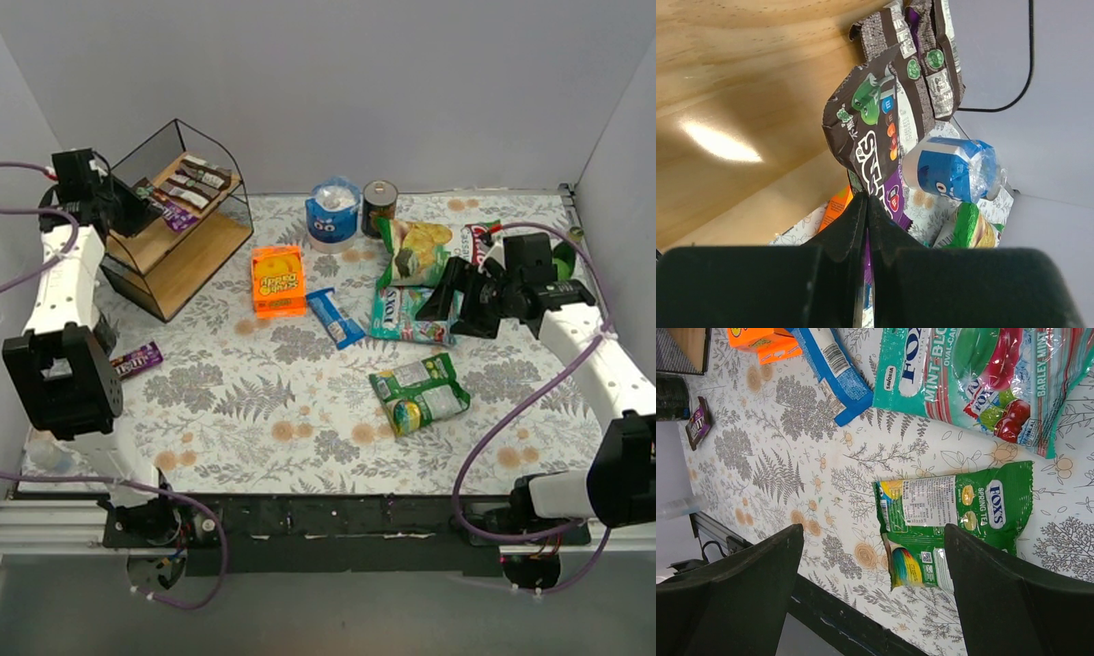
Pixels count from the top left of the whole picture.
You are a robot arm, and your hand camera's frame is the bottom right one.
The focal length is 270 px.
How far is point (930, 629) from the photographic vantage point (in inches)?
13.45

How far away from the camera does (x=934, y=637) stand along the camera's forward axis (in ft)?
1.122

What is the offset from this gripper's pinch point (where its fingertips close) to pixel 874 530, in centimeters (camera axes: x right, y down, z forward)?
(0.1, 2.7, 20.4)

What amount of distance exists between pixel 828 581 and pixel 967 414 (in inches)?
13.67

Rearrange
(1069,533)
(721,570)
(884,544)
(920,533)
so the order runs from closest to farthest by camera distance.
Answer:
(721,570) < (1069,533) < (920,533) < (884,544)

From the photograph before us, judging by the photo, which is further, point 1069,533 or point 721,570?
point 1069,533

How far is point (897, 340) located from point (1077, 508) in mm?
212

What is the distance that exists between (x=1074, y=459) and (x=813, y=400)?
29.6cm

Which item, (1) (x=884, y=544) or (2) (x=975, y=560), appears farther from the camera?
(1) (x=884, y=544)

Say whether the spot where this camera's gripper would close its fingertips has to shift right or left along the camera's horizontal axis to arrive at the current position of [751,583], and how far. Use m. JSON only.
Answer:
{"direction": "left", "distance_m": 0.039}

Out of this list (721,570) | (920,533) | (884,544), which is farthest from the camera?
(884,544)

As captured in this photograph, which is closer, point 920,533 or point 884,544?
point 920,533

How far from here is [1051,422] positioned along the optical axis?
0.194 metres

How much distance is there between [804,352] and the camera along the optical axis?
31.1 cm

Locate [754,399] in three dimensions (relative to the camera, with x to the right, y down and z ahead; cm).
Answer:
(-19.7, -15.7, 43.7)

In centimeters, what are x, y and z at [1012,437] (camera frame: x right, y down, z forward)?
(10.7, -4.5, 20.8)

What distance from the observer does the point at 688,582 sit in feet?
0.222

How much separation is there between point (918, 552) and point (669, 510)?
63.3 centimetres

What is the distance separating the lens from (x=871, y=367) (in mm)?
289

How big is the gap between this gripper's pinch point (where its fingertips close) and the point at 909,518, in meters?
0.142

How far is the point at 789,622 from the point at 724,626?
23.30 inches

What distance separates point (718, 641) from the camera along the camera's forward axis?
70 mm

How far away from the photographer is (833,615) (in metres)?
0.474

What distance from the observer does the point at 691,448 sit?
0.660 m

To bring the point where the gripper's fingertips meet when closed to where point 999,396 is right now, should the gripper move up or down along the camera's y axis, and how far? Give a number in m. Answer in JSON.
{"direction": "up", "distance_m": 0.094}

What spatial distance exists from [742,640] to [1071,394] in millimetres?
247

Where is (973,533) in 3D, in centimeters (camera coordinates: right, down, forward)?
(9.0, 3.4, 24.4)
